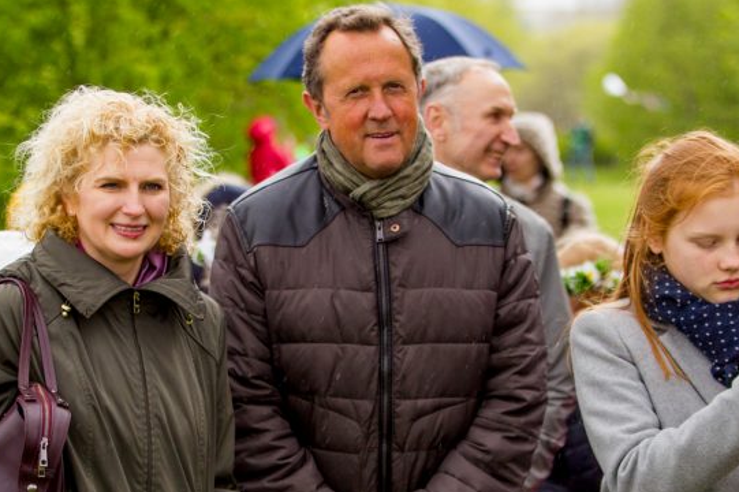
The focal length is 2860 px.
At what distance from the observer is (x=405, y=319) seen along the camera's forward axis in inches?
329

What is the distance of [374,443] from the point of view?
836 cm

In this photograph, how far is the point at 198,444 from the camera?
7387mm

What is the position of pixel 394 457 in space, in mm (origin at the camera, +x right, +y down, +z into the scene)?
(72, 616, 8359)

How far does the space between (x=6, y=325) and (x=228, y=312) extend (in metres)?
1.59

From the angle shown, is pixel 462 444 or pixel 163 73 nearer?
pixel 462 444

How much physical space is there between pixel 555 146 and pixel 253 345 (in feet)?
31.2

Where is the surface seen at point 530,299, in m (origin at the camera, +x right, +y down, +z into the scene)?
(0.49, 0.16, 8.74)

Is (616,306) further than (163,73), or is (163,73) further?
(163,73)

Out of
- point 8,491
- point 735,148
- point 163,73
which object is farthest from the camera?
point 163,73

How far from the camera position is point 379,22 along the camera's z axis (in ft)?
28.7

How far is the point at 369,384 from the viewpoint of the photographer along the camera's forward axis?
8292mm

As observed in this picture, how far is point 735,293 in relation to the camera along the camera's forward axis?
7713 mm

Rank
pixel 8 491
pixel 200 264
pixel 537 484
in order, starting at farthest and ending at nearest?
pixel 200 264, pixel 537 484, pixel 8 491

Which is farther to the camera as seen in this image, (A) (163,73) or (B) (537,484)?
(A) (163,73)

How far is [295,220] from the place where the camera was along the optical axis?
8.59 metres

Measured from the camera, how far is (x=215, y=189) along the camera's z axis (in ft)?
54.3

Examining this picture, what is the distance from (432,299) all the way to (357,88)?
70 centimetres

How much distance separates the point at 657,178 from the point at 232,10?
16.7 metres

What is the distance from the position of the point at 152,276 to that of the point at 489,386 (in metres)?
1.42

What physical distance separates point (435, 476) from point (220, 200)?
7.92m

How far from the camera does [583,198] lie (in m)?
18.9

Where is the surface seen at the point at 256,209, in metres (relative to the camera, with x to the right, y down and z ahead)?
(-0.34, -0.11, 8.65)
